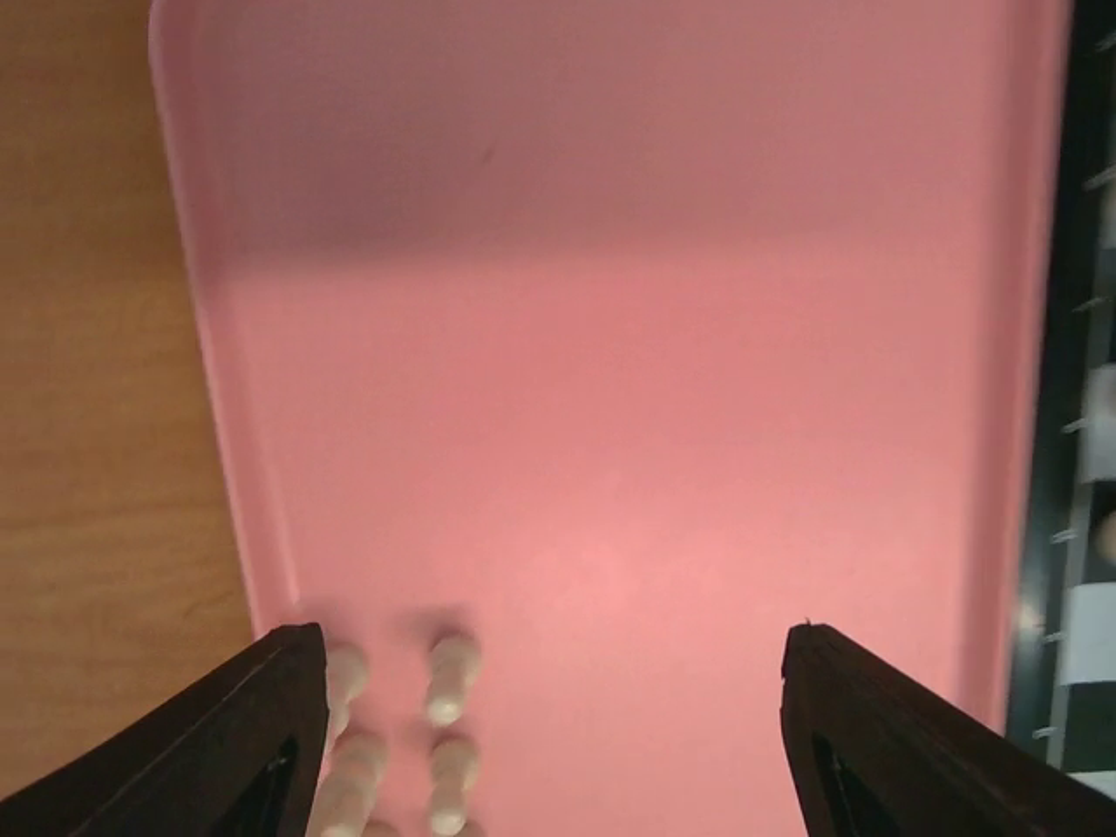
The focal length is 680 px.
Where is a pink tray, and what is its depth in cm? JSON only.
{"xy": [618, 318], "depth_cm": 19.1}
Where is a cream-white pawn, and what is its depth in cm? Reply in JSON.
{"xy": [455, 658], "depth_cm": 21.1}
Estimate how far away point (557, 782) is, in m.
0.223
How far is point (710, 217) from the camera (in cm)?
18.5
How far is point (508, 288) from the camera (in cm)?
18.9
